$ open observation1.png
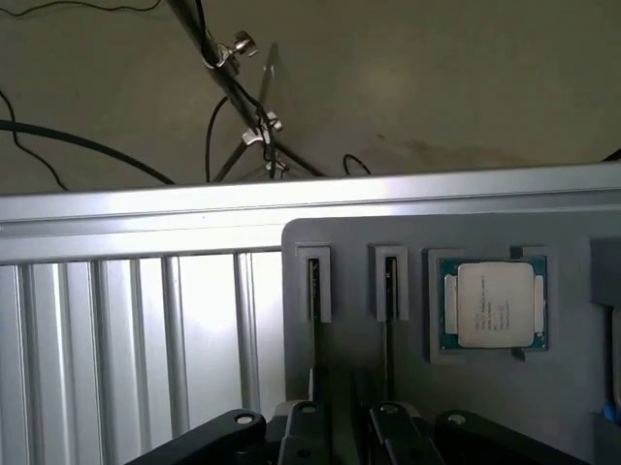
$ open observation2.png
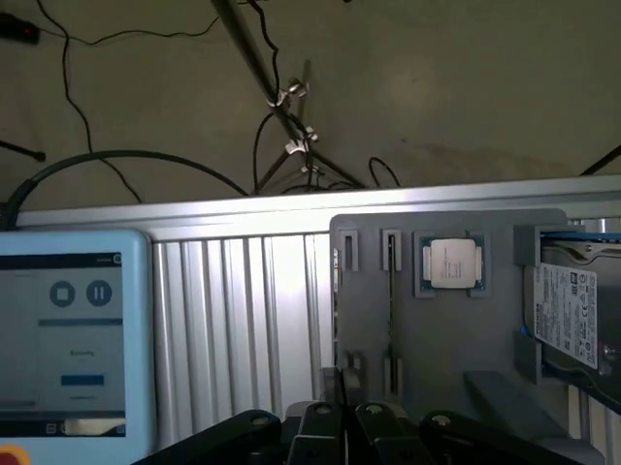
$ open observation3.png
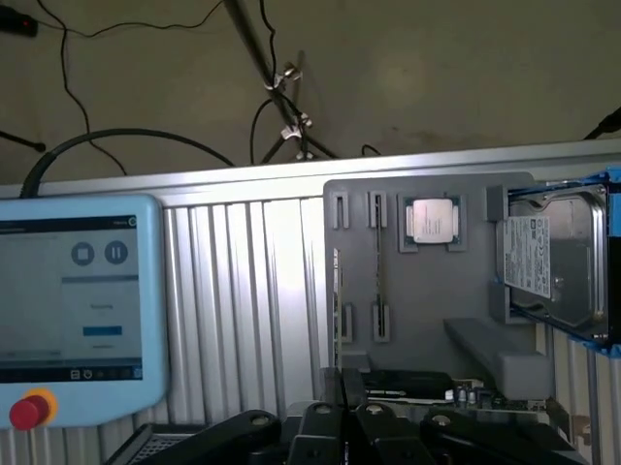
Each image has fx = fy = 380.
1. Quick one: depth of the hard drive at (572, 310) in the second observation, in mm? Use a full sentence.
The camera sees the hard drive at (572, 310) in the second observation at a depth of 261 millimeters.
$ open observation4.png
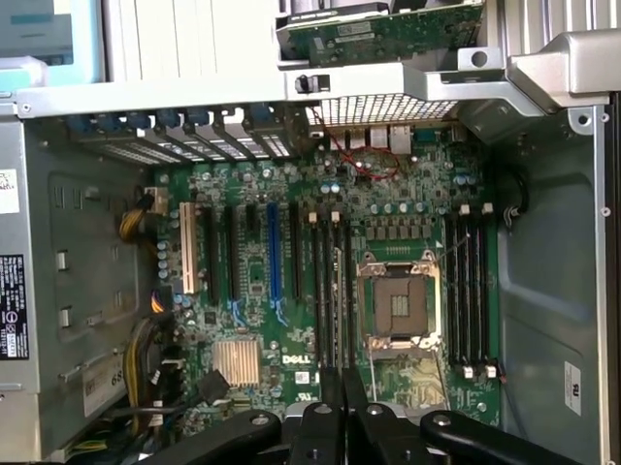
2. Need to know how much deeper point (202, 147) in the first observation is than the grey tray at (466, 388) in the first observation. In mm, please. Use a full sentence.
Depth-wise, point (202, 147) in the first observation exceeds the grey tray at (466, 388) in the first observation by 860 millimeters.
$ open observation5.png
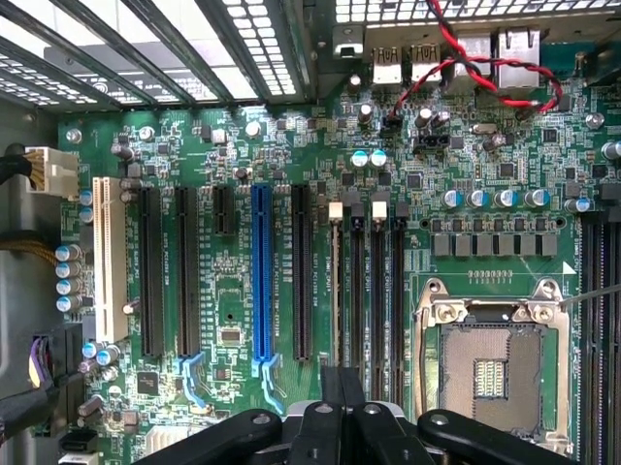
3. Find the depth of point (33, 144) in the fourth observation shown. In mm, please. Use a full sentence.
Measured from the camera, point (33, 144) in the fourth observation shown is 231 millimeters away.
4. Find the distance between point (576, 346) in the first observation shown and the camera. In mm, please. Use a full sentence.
The range from the camera to point (576, 346) in the first observation shown is 199 millimeters.
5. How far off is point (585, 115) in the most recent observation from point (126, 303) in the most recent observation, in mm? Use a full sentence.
Taking depth into account, point (126, 303) in the most recent observation and point (585, 115) in the most recent observation are 256 millimeters apart.
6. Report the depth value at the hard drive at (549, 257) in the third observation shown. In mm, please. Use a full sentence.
The estimated depth of the hard drive at (549, 257) in the third observation shown from the camera is 281 millimeters.
